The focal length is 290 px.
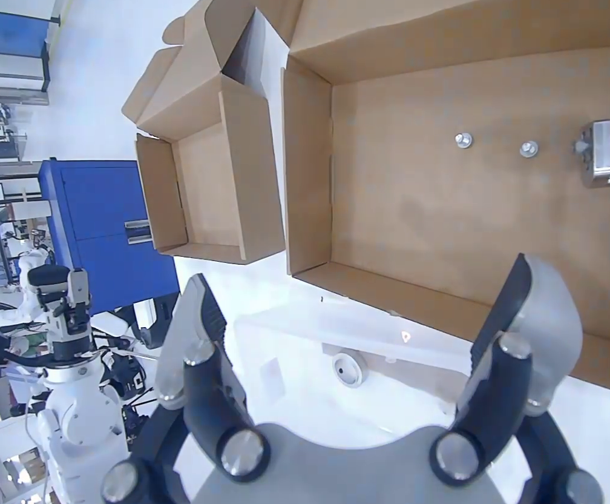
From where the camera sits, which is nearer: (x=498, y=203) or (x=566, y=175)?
(x=566, y=175)

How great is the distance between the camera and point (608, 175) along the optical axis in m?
0.155

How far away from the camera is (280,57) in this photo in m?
0.365

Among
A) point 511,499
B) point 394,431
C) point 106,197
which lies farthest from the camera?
point 106,197

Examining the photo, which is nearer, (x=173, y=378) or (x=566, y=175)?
(x=173, y=378)

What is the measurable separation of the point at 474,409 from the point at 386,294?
8.55 inches

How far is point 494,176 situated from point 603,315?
0.437 feet

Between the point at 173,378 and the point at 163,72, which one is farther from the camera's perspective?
the point at 163,72

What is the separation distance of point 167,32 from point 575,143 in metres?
0.751

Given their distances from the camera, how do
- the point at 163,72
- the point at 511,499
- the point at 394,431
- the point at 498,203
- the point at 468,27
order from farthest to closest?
the point at 163,72
the point at 394,431
the point at 511,499
the point at 498,203
the point at 468,27

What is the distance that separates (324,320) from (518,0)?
0.361 m

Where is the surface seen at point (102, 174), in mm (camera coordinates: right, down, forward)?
(-860, -334, 1338)

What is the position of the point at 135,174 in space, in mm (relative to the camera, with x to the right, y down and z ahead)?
(-761, -354, 1423)

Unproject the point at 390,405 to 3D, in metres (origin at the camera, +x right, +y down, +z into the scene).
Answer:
(0.110, 0.192, 0.344)

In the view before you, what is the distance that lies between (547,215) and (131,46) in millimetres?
3055

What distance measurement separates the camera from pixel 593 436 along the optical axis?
7.69 inches

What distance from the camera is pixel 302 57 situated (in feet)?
0.878

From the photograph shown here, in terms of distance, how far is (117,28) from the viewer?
250.9 cm

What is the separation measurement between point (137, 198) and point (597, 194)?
158.8cm

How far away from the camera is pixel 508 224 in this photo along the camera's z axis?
0.216 meters

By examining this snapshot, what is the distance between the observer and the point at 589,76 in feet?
0.540

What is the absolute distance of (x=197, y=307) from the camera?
10.4 cm

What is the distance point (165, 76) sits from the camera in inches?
22.92
